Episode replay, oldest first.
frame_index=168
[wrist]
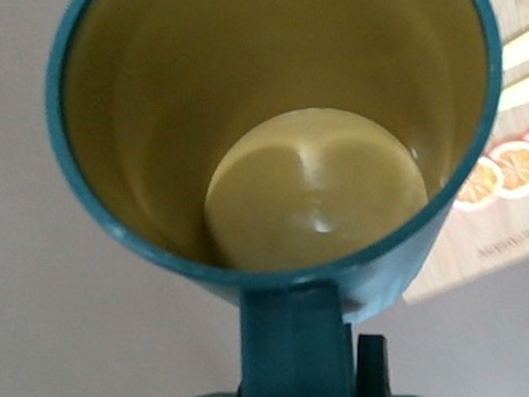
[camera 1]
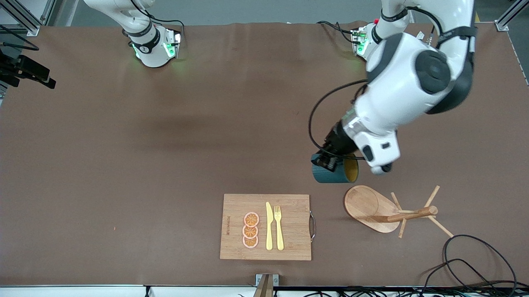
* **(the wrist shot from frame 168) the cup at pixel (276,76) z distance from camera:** 18.0 cm
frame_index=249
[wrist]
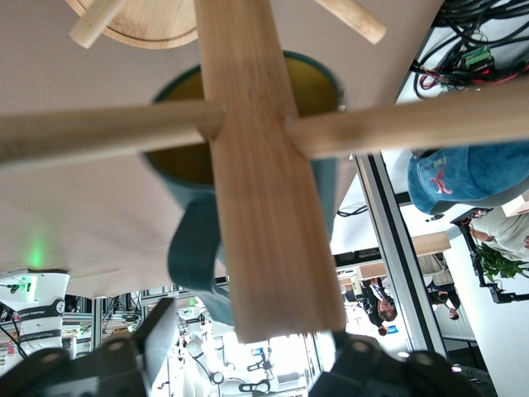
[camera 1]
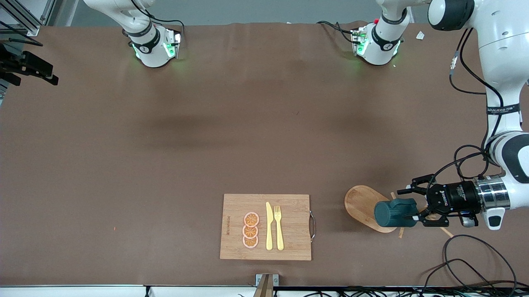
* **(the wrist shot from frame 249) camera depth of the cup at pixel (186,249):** 11.8 cm
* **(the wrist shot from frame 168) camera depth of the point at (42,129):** 53.0 cm
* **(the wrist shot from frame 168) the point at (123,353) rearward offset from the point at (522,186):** 9.7 cm
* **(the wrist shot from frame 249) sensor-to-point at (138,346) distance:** 11.4 cm
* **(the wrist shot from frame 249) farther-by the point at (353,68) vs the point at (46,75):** 7.5 cm
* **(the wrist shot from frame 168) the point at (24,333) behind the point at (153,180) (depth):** 47.4 cm
